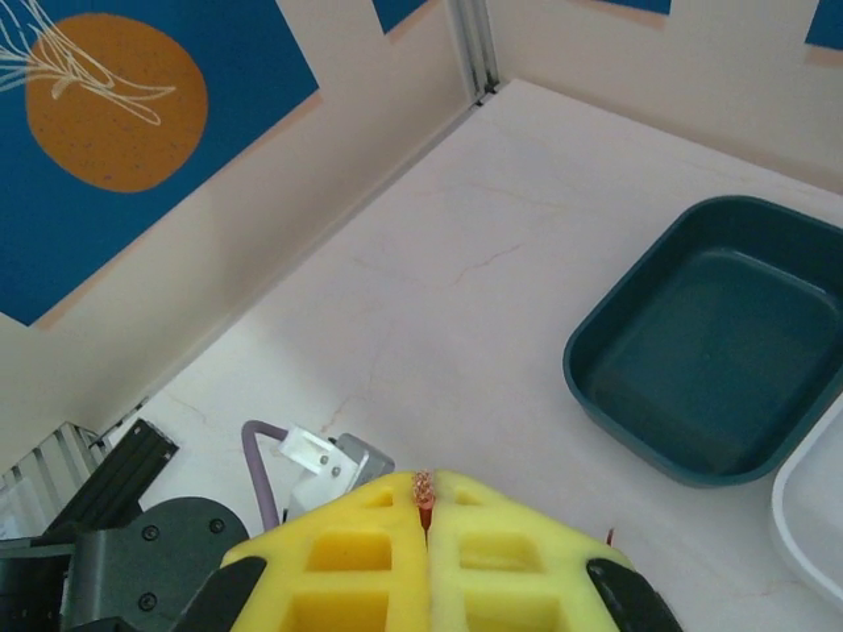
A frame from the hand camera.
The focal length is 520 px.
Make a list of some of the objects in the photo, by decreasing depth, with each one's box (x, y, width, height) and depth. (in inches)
dark teal plastic tray: [562, 196, 281, 290]; 17.6 in
white plastic container: [771, 396, 72, 215]; 14.4 in

